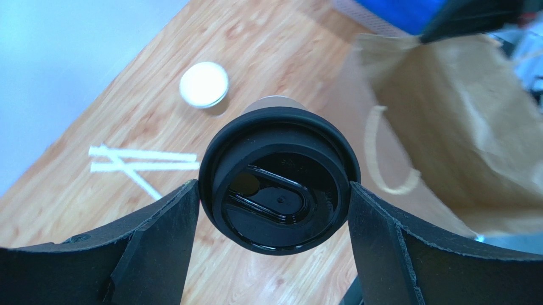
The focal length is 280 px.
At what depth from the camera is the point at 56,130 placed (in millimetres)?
609

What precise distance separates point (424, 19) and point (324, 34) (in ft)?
0.746

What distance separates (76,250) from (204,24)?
73.9 centimetres

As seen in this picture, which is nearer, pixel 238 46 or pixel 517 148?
pixel 517 148

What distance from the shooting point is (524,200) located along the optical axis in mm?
331

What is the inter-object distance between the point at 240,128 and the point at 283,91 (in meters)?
0.530

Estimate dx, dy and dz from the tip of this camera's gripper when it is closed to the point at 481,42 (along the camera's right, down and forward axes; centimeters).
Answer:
(23.8, -14.8, 16.4)

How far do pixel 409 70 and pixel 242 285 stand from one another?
19.02 inches

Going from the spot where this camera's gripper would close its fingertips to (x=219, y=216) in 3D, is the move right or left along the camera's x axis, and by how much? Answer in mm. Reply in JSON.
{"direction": "left", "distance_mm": 26}

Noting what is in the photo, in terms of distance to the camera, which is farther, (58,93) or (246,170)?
(58,93)

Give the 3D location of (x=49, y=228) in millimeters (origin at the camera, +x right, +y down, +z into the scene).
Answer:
(-478, 155, 577)

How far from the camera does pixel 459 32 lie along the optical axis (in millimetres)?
299

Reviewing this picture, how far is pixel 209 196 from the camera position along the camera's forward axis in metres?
0.142

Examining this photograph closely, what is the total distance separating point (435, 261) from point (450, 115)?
38.6 centimetres

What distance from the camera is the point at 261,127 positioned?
0.435 feet

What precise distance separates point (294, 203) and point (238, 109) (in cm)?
51.9

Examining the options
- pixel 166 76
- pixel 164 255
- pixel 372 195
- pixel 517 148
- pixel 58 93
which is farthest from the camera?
pixel 166 76

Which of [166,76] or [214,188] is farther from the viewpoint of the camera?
[166,76]

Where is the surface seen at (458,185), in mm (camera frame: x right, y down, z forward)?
(285, 47, 425)

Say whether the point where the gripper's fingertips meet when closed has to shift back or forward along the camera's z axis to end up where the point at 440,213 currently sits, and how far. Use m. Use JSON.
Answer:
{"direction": "forward", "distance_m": 0.150}

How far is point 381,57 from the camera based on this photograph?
0.372 metres

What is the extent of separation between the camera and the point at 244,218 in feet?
0.463

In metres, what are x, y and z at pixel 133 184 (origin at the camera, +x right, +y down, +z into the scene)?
(-0.309, 0.063, 0.596)

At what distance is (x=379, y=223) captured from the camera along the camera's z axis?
4.05 inches

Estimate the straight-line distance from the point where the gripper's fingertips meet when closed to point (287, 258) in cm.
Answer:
44.7

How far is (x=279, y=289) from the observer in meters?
0.539

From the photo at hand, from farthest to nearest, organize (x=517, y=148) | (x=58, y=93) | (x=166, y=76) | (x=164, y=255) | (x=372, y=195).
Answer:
(x=166, y=76), (x=58, y=93), (x=517, y=148), (x=372, y=195), (x=164, y=255)
